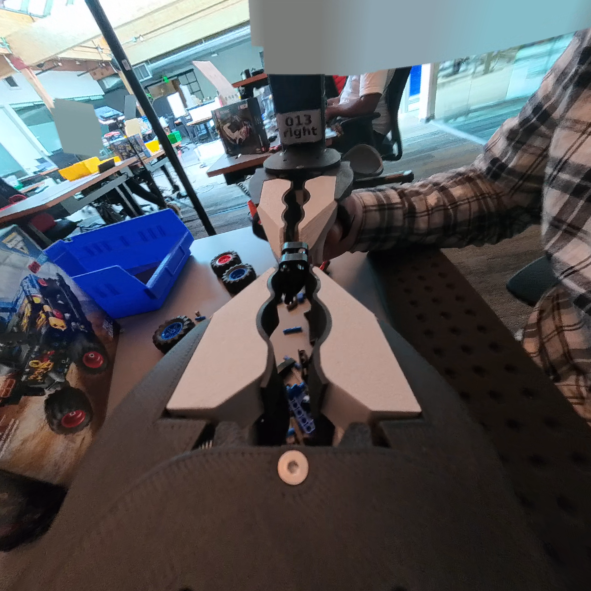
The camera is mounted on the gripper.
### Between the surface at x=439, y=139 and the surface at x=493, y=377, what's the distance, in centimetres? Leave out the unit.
361

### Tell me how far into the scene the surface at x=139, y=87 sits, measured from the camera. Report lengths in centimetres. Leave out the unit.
111

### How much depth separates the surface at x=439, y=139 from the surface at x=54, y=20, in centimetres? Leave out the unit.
134

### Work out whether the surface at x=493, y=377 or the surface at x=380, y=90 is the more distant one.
surface at x=380, y=90

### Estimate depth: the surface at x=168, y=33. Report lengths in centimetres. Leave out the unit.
456

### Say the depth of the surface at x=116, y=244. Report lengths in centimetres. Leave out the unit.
55

